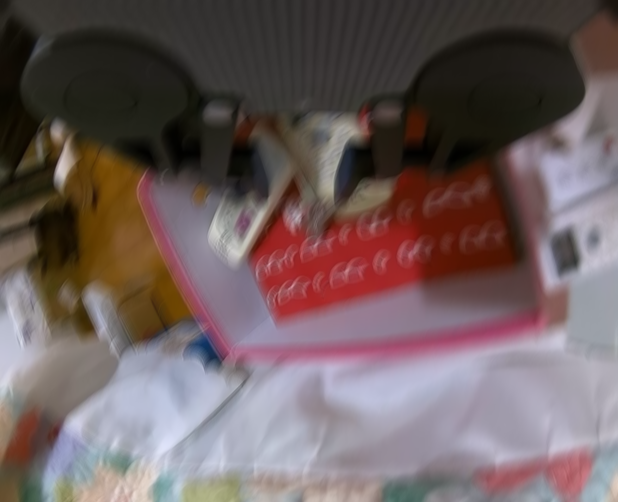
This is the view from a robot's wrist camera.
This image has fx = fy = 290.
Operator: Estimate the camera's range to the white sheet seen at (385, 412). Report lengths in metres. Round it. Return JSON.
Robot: {"value_m": 0.25}
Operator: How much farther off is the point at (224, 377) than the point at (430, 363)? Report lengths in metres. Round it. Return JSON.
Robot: {"value_m": 0.12}
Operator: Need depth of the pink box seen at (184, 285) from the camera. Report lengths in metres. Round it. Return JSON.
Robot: {"value_m": 0.28}
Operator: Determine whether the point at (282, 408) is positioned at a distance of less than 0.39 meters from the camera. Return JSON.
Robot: {"value": true}
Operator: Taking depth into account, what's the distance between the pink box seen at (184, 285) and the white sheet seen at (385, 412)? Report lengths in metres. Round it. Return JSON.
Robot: {"value_m": 0.24}
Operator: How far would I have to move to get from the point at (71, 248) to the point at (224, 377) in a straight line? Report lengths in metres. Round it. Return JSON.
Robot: {"value_m": 1.10}
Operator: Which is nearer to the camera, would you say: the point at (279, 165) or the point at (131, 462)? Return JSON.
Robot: {"value": "point at (279, 165)"}
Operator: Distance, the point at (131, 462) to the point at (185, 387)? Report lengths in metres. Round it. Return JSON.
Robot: {"value_m": 0.16}
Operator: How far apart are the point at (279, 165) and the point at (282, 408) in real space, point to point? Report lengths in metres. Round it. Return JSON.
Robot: {"value_m": 0.24}
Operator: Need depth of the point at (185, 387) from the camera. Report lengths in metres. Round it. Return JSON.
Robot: {"value_m": 0.35}
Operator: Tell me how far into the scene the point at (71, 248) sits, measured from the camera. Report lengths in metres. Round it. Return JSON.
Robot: {"value_m": 0.95}
